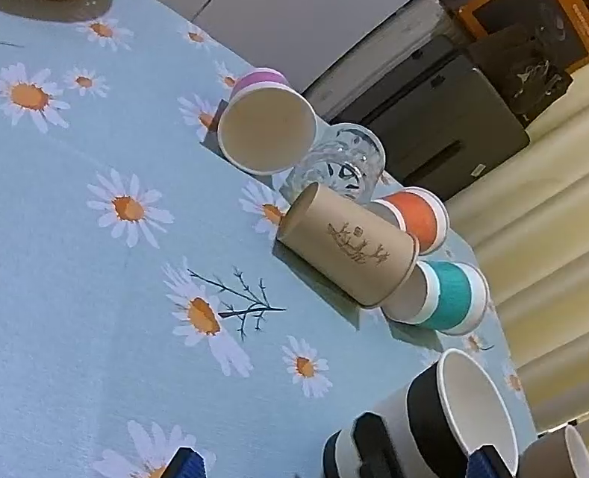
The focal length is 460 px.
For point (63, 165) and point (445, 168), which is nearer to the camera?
point (63, 165)

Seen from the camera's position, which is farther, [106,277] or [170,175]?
[170,175]

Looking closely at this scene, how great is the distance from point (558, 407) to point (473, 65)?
936 mm

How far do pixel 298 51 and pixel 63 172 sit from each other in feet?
5.112

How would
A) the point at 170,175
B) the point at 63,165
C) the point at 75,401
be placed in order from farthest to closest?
1. the point at 170,175
2. the point at 63,165
3. the point at 75,401

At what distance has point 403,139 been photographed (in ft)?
4.319

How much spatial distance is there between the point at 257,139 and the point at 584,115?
1.286 metres

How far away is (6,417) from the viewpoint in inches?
5.52

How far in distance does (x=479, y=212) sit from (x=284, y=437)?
50.29 inches

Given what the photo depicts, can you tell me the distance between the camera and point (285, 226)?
339 mm

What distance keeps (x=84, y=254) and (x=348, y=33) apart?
1603 mm

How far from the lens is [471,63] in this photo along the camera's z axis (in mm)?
1172

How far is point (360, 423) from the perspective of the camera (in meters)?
0.194

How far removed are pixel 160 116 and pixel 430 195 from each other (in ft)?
0.917

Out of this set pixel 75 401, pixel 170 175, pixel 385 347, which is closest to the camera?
pixel 75 401

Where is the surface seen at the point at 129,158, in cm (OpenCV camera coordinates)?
(-10.6, -5.5, 28.3)

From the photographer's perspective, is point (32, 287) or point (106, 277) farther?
point (106, 277)

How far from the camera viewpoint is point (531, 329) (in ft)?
3.478

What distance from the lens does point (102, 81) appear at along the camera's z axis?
12.19 inches

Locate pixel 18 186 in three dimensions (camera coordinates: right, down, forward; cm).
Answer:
(-14.2, -3.4, 20.8)

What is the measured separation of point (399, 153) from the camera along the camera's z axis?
1.345m

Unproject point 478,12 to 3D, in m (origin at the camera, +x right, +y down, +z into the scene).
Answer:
(0.540, -0.746, 1.250)

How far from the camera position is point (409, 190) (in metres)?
0.463
